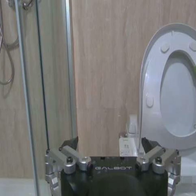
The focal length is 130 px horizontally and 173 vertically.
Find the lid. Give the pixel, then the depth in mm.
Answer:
(181, 94), 642 mm

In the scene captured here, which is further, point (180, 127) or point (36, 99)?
point (36, 99)

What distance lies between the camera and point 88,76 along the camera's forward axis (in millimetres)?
969

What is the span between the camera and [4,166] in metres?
1.13

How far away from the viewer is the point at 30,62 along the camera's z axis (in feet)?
3.28

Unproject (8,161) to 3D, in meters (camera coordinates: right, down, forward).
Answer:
(-0.741, 0.393, 1.121)

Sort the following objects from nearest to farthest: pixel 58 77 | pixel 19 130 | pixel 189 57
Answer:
pixel 189 57 < pixel 58 77 < pixel 19 130

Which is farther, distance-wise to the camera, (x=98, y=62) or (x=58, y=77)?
(x=98, y=62)

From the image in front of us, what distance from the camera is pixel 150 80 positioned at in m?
0.62

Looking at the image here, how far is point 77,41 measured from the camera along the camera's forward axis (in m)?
0.95

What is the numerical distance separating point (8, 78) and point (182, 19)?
131.3 centimetres

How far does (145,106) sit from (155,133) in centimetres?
10.8

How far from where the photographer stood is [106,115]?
3.200ft

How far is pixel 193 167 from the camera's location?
1.962 feet

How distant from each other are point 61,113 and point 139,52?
2.014ft

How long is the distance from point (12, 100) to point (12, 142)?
0.26m

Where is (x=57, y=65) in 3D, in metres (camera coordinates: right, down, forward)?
(-0.252, -0.151, 0.821)

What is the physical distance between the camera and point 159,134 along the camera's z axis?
60.4cm
